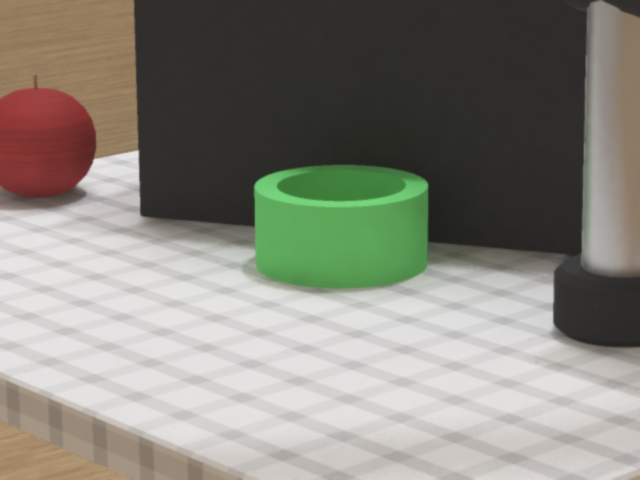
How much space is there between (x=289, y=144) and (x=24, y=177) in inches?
7.48

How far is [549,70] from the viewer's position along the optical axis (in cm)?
132.5

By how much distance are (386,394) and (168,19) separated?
378 millimetres

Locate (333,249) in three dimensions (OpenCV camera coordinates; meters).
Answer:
(0.008, 0.005, 1.288)

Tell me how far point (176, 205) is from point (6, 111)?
0.14 meters

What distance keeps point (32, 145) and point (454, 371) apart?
423mm

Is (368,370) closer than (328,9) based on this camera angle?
Yes

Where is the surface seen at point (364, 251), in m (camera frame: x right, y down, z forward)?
(0.025, 0.007, 1.290)

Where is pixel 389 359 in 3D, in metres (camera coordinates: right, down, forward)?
(0.036, 0.062, 1.169)

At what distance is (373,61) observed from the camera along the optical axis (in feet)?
4.47

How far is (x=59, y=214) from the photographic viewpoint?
1460 millimetres

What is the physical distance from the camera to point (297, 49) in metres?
1.38

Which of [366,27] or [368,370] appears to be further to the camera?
[366,27]

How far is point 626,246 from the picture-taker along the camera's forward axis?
1181 mm

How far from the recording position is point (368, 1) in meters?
1.35

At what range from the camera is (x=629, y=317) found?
1176 mm

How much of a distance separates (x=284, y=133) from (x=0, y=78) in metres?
3.98

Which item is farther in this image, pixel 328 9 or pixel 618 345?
pixel 328 9

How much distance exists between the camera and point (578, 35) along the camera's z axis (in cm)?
131.3

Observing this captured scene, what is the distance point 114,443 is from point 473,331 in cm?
22.7

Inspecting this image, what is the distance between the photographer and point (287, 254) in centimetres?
130.0
